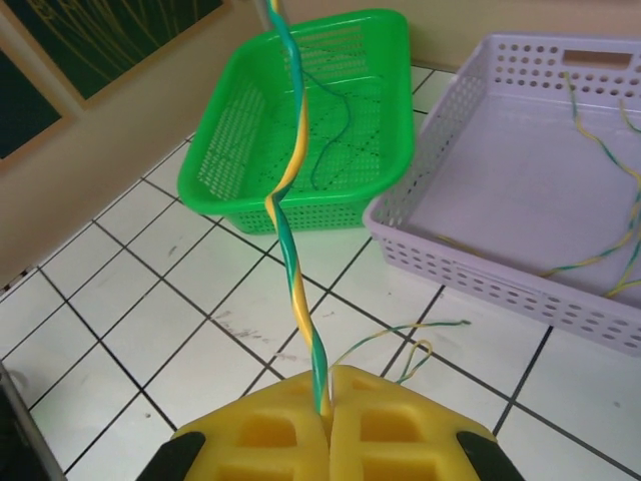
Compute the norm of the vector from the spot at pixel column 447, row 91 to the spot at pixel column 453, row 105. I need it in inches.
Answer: 1.0 in
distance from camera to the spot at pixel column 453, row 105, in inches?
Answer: 18.5 in
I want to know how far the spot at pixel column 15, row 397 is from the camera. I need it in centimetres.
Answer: 44.7 cm
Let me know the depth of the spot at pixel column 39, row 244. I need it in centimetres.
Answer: 64.5 cm
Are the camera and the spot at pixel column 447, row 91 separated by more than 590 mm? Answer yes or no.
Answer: no
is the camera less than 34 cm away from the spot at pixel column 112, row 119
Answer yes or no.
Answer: no
